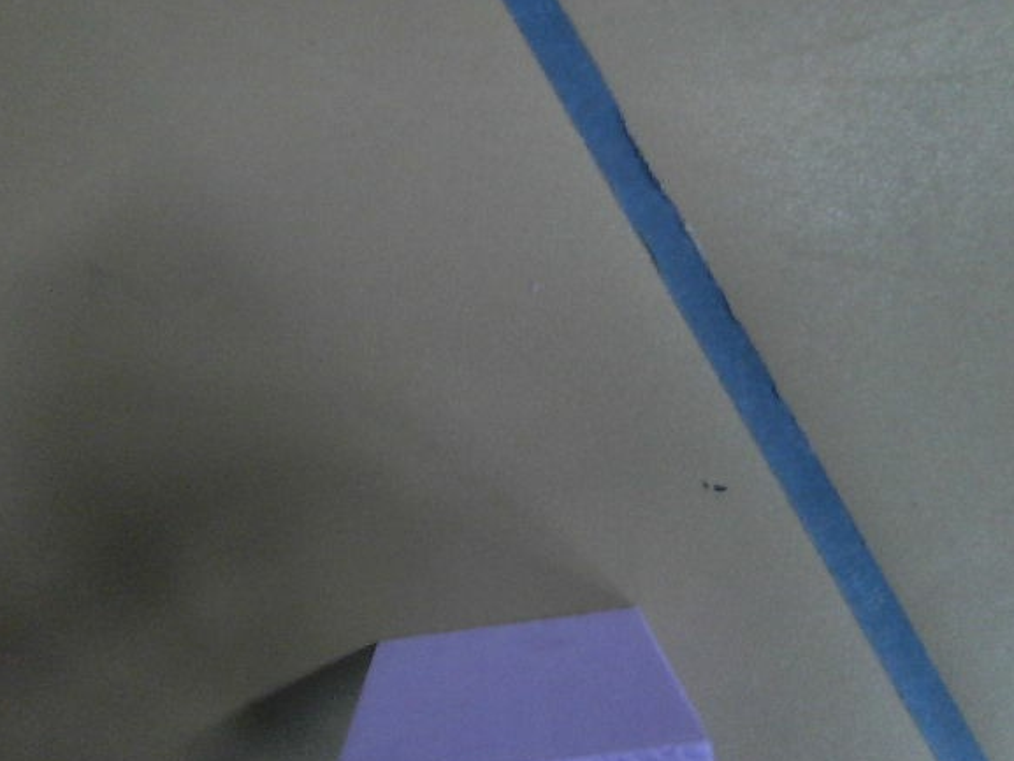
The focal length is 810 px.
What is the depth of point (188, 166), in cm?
17.5
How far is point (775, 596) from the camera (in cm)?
18.3
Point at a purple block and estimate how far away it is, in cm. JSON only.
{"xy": [556, 726], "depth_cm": 13.6}
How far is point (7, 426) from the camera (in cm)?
18.4
